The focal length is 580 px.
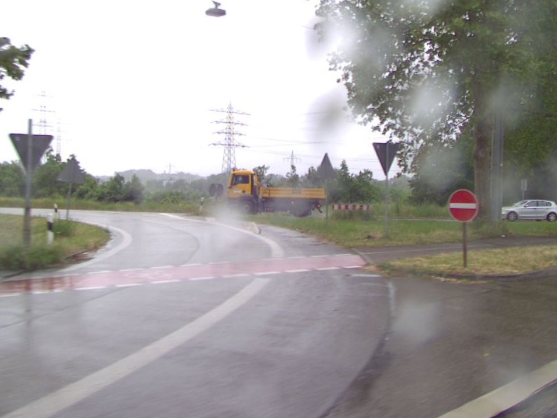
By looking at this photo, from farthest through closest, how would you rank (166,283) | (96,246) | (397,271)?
(96,246), (397,271), (166,283)

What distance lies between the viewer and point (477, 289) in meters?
9.44

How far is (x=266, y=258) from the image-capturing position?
44.7ft

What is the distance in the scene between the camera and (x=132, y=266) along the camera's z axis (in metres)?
12.4

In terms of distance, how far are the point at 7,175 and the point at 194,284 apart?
174ft

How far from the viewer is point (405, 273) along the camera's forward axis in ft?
36.1

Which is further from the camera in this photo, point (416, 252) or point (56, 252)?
point (416, 252)

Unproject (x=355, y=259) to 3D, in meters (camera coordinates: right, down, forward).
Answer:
(1.73, 1.10, 13.51)

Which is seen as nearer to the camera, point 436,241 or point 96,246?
point 96,246

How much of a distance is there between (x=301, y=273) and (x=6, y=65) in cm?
877

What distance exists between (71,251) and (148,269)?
410 centimetres

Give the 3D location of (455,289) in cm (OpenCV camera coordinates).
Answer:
(275, 120, 941)

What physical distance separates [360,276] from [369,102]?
36.8ft

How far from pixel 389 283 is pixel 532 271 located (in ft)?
8.35

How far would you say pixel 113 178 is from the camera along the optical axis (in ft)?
160

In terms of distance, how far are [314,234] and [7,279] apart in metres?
10.8

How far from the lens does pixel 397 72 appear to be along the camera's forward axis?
717 inches

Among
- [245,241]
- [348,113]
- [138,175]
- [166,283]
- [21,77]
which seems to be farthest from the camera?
[138,175]

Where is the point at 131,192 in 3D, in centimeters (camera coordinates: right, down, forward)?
(-1271, -142, 4907)

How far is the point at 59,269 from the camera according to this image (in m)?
12.4

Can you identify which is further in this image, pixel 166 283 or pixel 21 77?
pixel 21 77

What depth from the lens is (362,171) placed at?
167ft

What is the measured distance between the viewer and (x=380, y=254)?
14693 mm
